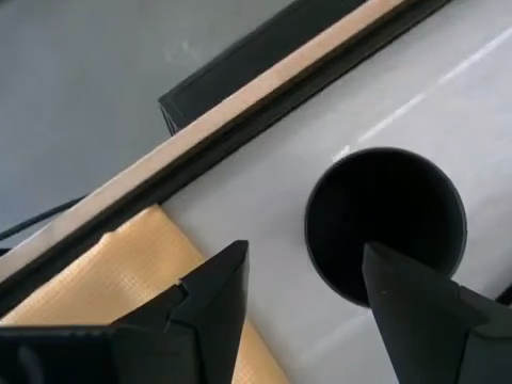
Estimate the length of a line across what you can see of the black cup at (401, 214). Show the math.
True size ~ 8.6 cm
Opposite edges: (308, 248), (458, 194)
Apparent size = sqrt((458 - 308)**2 + (248 - 194)**2) = 159 px
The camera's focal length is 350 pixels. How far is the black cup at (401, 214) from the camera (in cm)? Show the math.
Depth = focal length * true size / apparent size = 350 * 8.6 / 159 = 18.9 cm
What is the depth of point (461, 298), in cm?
6.8
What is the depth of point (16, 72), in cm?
131.6
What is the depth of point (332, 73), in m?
0.329
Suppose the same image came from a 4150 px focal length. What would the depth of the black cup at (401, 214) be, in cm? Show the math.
Depth = focal length * true size / apparent size = 4150 * 8.6 / 159 = 224.5 cm
